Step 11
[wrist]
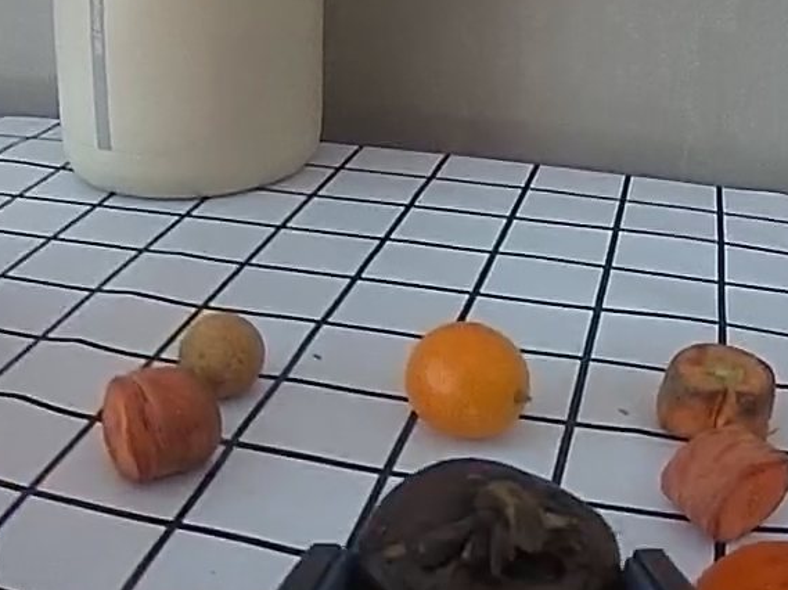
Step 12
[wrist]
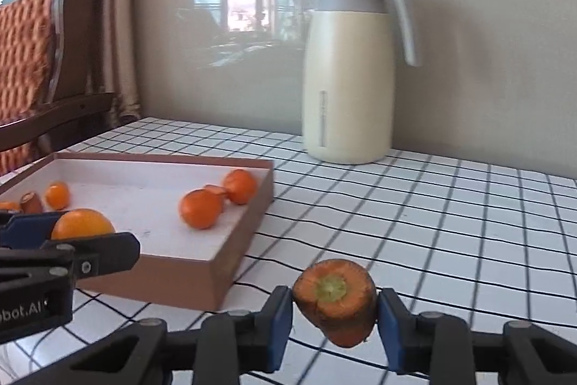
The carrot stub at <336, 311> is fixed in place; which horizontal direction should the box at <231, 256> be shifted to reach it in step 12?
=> right
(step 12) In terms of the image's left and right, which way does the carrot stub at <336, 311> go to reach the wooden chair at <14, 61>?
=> left
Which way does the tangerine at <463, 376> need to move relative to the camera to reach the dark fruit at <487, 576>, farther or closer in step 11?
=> closer
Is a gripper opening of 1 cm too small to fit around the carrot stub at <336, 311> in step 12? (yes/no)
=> Yes
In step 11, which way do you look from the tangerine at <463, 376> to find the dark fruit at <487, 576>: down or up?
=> down
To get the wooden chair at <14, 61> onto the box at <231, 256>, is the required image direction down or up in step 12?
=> down
